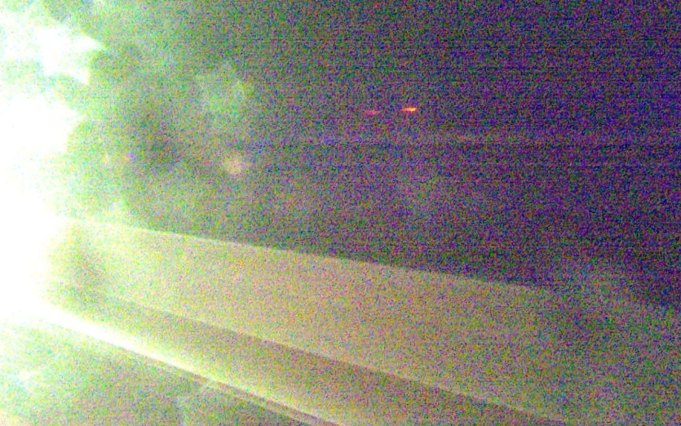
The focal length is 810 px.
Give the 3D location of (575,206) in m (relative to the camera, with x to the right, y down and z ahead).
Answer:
(1.22, -0.03, 4.14)

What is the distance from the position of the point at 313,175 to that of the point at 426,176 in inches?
42.8

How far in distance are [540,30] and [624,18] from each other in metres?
4.10

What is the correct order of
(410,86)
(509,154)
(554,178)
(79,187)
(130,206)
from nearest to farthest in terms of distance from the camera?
(554,178) < (509,154) < (130,206) < (79,187) < (410,86)

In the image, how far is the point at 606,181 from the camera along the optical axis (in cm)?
443

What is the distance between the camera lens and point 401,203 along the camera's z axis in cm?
532

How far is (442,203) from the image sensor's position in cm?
505

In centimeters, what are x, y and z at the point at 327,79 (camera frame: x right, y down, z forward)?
(-85, -864, 5420)

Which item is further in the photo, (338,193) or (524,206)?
(338,193)

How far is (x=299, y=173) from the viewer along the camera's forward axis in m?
6.47

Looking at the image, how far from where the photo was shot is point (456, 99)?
17.8 feet

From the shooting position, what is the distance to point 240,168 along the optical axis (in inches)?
287

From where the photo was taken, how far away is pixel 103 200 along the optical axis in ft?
24.9

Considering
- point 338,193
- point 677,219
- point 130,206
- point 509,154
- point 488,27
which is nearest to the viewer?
point 677,219

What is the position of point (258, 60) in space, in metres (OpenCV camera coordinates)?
(-0.28, -0.51, 2.81)

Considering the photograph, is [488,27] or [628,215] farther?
[488,27]

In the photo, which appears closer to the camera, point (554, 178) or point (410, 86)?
point (554, 178)

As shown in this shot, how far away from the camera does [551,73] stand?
129ft

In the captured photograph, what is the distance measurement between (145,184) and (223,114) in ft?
193

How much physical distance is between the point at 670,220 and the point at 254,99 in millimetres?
66912

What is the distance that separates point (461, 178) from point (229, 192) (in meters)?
2.18

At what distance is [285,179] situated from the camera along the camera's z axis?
21.2 ft

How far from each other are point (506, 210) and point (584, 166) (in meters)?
0.63
